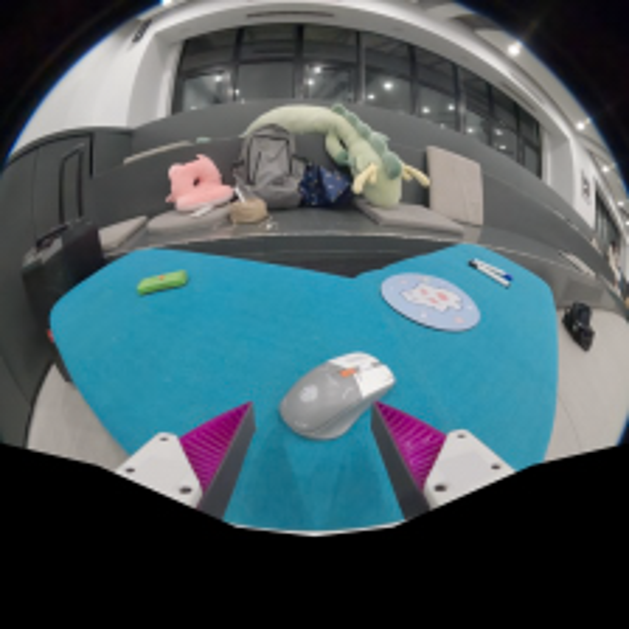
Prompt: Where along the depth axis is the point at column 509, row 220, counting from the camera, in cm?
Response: 139.4 cm.

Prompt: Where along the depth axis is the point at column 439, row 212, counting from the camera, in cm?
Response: 123.8 cm.

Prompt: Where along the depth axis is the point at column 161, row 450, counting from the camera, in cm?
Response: 8.0 cm.

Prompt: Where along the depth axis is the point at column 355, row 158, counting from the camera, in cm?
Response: 92.1 cm.

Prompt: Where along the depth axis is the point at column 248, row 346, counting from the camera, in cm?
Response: 30.9 cm.

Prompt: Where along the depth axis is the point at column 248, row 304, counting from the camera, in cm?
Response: 39.3 cm.

